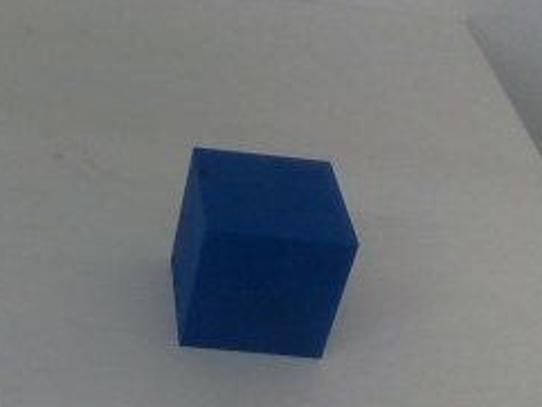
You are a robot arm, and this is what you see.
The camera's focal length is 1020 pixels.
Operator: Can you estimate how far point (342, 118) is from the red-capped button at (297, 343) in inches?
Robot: I can't answer that: there isn't a red-capped button in the photo.
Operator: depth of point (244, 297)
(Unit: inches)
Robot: The depth of point (244, 297) is 13.7 in.
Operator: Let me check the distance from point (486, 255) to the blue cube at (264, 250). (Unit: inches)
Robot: Point (486, 255) and the blue cube at (264, 250) are 5.8 in apart.
